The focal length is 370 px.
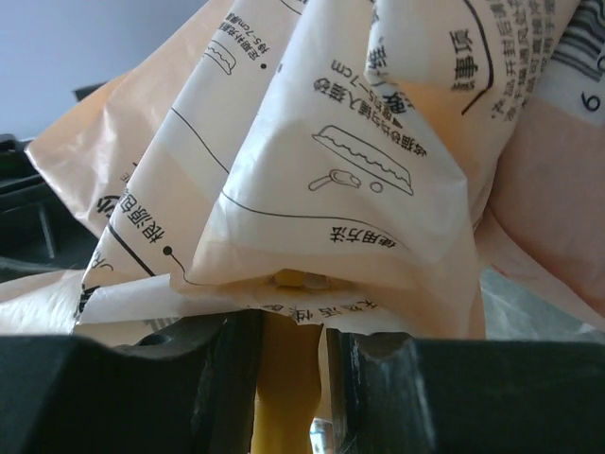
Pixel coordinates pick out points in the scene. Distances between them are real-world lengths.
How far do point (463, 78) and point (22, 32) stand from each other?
74.5 centimetres

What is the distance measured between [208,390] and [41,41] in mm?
738

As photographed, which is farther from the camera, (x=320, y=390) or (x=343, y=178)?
(x=320, y=390)

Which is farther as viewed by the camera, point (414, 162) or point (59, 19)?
point (59, 19)

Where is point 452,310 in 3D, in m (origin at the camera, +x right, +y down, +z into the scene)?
(0.037, 0.022, 0.095)

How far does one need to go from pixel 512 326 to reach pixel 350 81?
0.537 feet

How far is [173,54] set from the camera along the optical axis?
156 mm

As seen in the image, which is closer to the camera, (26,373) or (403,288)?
(26,373)

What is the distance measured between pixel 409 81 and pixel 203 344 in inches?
2.60

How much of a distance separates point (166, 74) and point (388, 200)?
122 mm

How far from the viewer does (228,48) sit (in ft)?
0.369

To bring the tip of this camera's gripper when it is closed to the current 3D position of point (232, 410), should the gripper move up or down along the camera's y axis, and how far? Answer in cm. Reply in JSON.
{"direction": "down", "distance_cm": 2.1}

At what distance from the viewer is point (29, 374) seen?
0.032 m

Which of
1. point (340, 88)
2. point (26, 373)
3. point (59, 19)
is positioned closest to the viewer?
point (26, 373)

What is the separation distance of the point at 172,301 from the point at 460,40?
86mm

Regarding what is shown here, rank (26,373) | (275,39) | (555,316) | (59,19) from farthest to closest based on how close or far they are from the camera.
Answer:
(59,19)
(555,316)
(275,39)
(26,373)

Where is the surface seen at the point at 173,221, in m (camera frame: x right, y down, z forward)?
(-0.041, -0.001, 0.111)

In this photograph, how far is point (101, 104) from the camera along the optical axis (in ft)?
0.554

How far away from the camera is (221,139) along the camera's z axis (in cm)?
11.3

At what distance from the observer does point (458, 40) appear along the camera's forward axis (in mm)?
76

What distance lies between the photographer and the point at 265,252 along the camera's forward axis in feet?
0.272

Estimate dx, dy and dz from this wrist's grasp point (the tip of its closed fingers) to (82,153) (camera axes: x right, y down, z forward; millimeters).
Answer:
(-97, -51, 17)

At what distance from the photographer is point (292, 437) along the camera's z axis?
0.368 ft

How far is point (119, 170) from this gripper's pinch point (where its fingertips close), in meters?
0.086

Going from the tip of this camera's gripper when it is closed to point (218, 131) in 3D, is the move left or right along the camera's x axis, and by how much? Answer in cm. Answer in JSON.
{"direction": "left", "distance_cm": 2.2}

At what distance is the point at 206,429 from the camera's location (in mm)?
67

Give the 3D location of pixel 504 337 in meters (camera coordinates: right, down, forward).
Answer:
(0.104, 0.060, 0.197)
